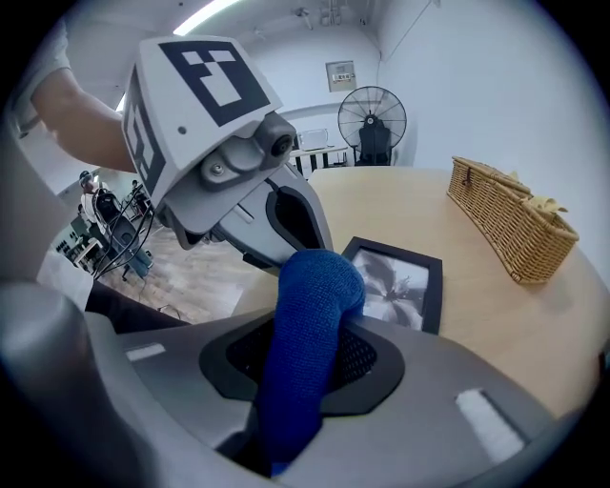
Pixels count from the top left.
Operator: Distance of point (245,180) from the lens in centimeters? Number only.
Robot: 8.3
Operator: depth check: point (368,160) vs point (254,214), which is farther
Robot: point (368,160)
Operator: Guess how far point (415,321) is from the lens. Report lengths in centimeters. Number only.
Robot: 9.4
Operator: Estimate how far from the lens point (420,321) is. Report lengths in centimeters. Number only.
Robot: 9.3
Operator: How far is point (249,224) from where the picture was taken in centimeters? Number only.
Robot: 8.5
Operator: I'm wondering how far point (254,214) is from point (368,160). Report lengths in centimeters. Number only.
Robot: 245.2
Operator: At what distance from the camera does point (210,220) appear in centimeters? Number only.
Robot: 6.8
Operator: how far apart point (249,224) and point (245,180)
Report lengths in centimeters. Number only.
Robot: 2.8
